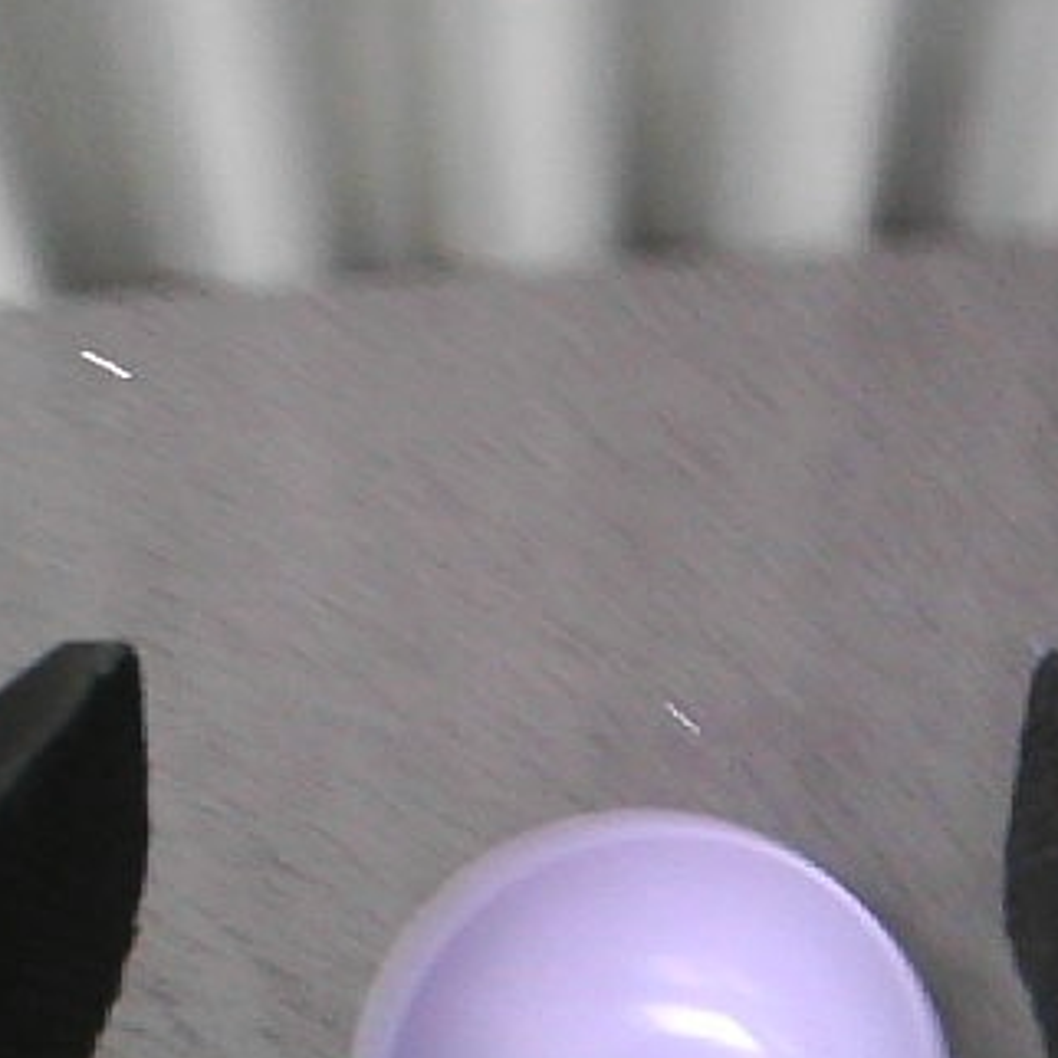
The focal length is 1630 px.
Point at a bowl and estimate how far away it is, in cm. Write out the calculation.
Location: (642, 1003)
Edges: (366, 1005), (931, 1005)
Apparent size = 931 - 366 = 565 px
True size ~ 13.8 cm
Distance = focal length * true size / apparent size = 1630 * 13.8 / 565 = 39.8 cm
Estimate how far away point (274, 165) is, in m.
0.71
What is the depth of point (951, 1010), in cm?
45.5
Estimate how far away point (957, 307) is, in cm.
72.6
